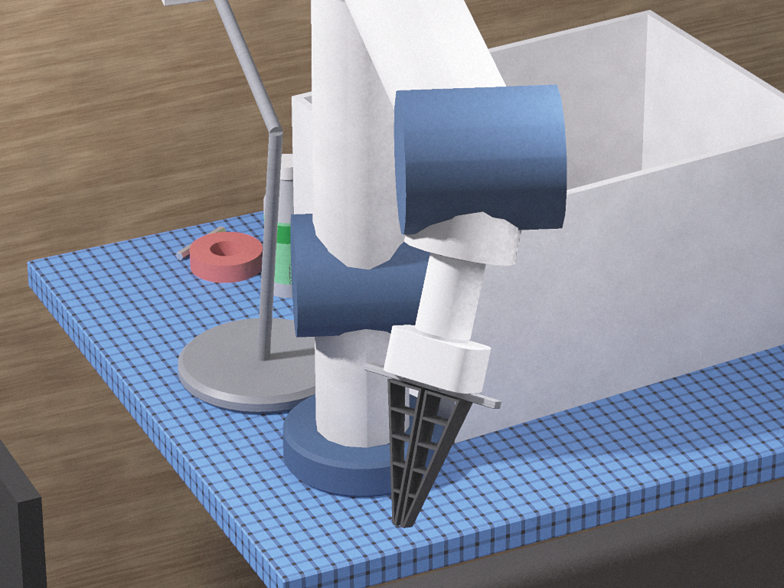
lens-to-point at (488, 287) distance:
286 cm
camera-nearest of the point at (677, 125) and the point at (509, 246):
The point at (509, 246)
extra camera distance the point at (76, 482) compared to the point at (576, 311):
81 cm
straight-line distance the point at (576, 311) to the point at (766, 212):
21 cm
the point at (699, 581) depth value:
401 cm
measured depth of the point at (766, 212):
299 cm
